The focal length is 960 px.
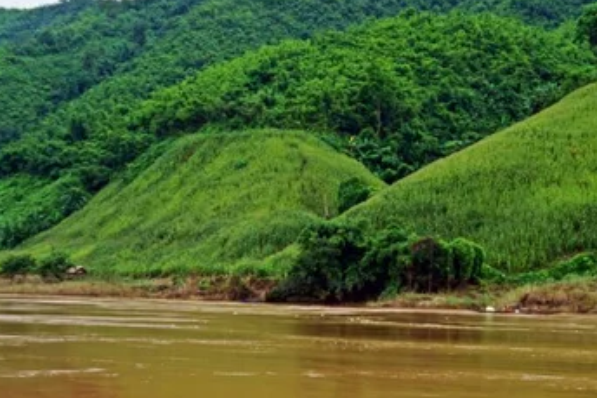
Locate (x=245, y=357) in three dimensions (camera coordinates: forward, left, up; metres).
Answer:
(25.14, 1.38, -4.09)

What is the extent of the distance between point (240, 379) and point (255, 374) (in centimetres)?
101

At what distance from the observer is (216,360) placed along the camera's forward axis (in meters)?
24.1

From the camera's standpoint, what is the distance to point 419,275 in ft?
203

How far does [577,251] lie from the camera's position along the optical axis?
6343 cm

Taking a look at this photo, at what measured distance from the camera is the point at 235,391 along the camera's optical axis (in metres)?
18.3

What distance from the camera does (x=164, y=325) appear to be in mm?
37952

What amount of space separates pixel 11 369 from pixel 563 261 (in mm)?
47673

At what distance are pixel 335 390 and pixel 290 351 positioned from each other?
8.30 metres

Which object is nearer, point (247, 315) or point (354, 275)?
point (247, 315)

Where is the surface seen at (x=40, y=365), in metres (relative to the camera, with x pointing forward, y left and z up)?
(21.73, 5.81, -3.75)

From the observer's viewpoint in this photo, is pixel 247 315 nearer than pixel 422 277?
Yes

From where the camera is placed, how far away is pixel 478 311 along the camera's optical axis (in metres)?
56.3

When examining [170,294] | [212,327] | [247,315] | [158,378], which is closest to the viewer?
[158,378]

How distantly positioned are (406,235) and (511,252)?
724cm

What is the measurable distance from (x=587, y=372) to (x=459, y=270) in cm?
3825

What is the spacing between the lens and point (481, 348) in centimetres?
2990

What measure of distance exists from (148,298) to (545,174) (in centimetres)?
3188

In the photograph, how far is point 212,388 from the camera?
61.6ft

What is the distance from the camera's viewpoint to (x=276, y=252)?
3062 inches

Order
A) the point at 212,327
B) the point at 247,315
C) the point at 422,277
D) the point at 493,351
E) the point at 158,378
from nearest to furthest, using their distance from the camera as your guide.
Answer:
the point at 158,378 < the point at 493,351 < the point at 212,327 < the point at 247,315 < the point at 422,277

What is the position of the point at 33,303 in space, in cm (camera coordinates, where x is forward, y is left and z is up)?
(6084, 1676, -659)
